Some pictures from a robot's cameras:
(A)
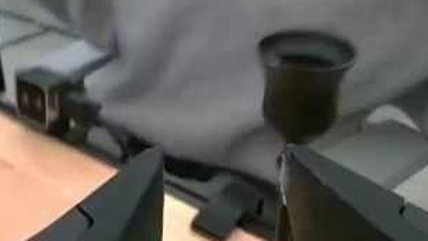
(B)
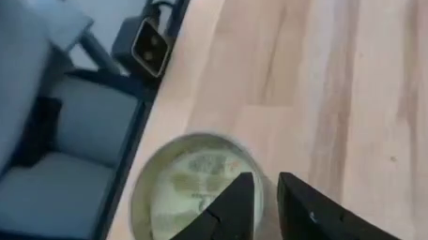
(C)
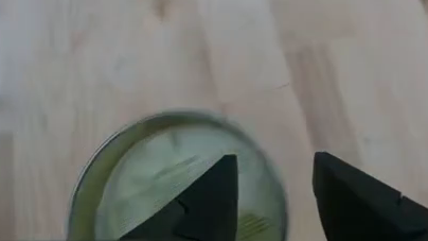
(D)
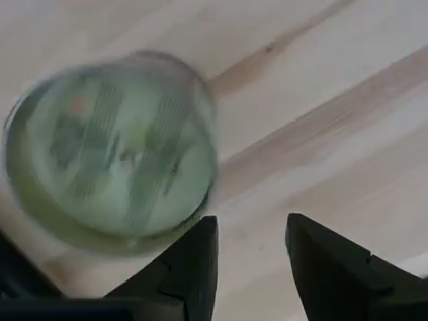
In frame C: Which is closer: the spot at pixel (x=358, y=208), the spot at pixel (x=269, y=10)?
The spot at pixel (x=358, y=208)
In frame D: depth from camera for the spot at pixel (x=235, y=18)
7.4 in
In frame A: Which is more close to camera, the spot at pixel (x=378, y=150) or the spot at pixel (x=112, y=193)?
The spot at pixel (x=112, y=193)
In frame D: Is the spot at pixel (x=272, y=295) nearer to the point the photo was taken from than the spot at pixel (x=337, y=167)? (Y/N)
N
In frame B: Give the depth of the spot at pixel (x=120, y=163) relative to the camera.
11.7 in
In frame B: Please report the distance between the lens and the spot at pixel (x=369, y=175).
8.2 in
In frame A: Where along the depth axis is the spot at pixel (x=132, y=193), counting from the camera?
3.1 in
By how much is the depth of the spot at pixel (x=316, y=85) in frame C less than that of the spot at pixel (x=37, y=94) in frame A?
7.1 in
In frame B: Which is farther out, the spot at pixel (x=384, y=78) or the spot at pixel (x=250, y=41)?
The spot at pixel (x=250, y=41)
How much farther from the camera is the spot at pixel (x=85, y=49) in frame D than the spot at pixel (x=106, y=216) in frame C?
2.0 in
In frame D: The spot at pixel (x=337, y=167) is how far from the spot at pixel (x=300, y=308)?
4.9 in
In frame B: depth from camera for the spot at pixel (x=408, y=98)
8.7 in
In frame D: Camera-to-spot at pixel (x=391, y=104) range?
8.1 in
